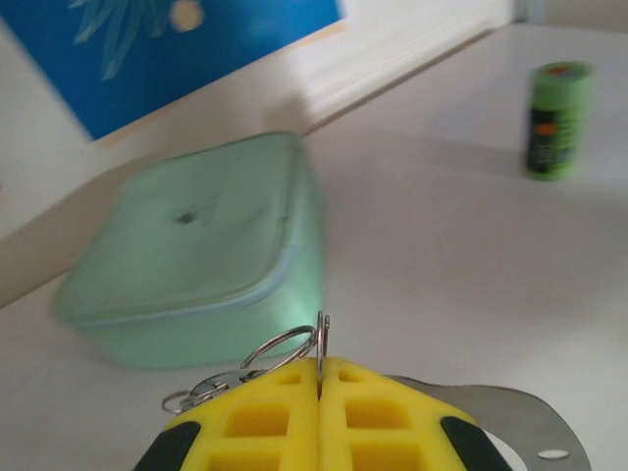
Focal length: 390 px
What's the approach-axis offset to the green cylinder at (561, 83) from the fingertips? about 295 mm
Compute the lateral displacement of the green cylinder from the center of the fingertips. right: 215 mm
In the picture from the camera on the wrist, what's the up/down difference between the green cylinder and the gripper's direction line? up: 46 mm
